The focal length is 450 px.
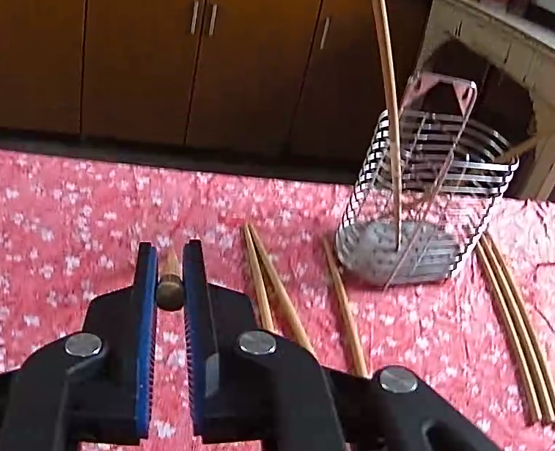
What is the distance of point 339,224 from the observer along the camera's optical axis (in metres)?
0.42

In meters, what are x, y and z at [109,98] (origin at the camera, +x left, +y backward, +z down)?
(0.563, -1.410, -0.425)

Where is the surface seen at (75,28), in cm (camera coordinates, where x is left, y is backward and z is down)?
(62.1, -122.0, -61.2)

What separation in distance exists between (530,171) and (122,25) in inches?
49.26

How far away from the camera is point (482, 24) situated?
3.677 feet

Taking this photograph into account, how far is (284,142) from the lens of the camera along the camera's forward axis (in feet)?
5.48

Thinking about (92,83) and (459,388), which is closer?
(459,388)

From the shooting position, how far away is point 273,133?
64.31 inches

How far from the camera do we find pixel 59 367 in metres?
0.07

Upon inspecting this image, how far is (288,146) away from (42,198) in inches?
53.84

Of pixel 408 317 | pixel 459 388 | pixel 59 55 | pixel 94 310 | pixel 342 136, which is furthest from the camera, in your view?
pixel 342 136

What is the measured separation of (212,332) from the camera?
8.8 cm

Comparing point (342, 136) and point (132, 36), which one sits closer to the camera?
point (132, 36)

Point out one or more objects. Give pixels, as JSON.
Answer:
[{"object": "wire holder", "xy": [430, 194]}, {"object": "chopstick", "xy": [170, 282]}]

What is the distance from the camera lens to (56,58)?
126.7 centimetres

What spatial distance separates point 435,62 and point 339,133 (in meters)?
0.46

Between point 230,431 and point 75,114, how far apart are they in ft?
5.14

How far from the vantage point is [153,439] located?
239 mm
